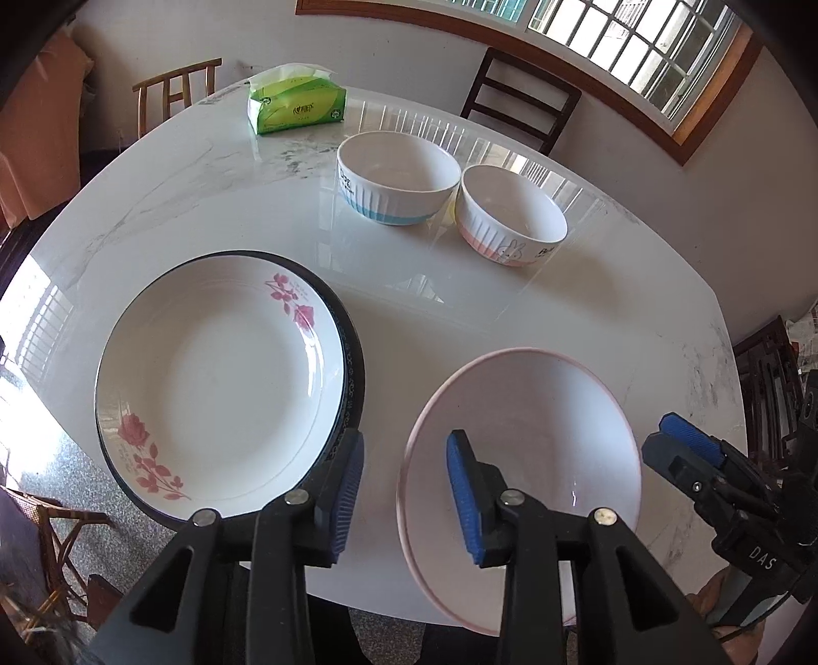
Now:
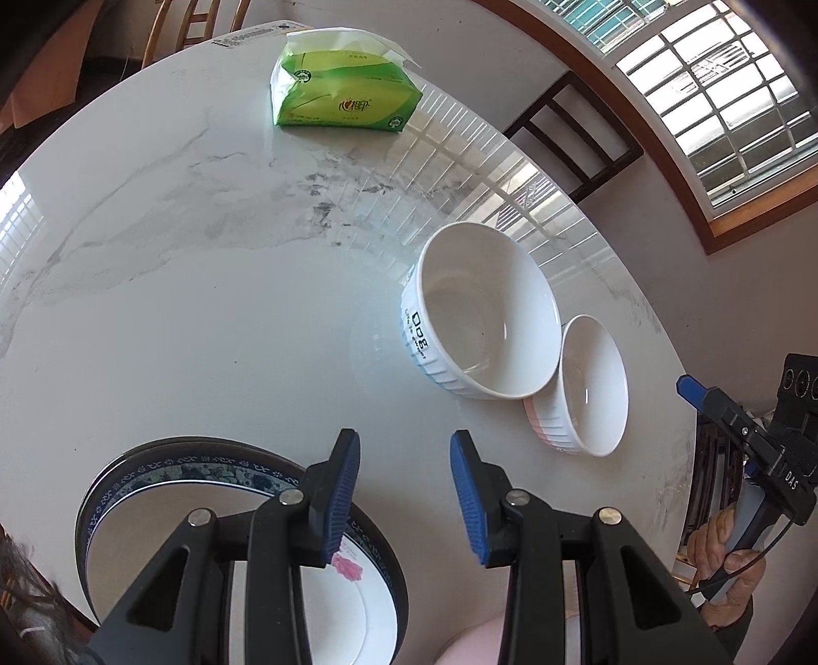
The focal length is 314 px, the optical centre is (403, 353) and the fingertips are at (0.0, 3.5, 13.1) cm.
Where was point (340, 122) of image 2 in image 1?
[298, 123]
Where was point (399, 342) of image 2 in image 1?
[347, 207]
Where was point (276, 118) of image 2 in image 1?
[256, 130]
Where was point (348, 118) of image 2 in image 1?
[302, 118]
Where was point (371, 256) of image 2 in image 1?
[329, 178]
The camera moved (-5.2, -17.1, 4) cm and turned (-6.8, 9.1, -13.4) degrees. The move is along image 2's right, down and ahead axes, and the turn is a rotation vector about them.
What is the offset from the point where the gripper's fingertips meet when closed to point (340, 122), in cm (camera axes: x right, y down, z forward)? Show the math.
In image 1: (298, 123)
Lens distortion: too large to triangulate
Depth by eye ≈ 22.5 cm
Right of the camera ≈ -5.8 cm
Down from the camera ≈ -21.1 cm
Offset = (right, down, depth) - fingertips = (-5.8, -21.1, 22.5) - (0.0, 3.5, 13.1) = (-5.8, -24.6, 9.4) cm
Between the fingers? no
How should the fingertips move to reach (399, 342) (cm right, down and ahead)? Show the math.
In image 1: (347, 207)
Lens distortion: too large to triangulate
Depth by eye ≈ 20.9 cm
Right of the camera = (x - centre x) · depth / focal length = (399 - 403) · 20.9 / 314 = -0.3 cm
Down from the camera = (y - centre y) · depth / focal length = (342 - 353) · 20.9 / 314 = -0.7 cm
Offset = (right, down, depth) - fingertips = (-0.3, -0.7, 20.9) - (0.0, 3.5, 13.1) = (-0.3, -4.2, 7.8) cm
Between the fingers? no
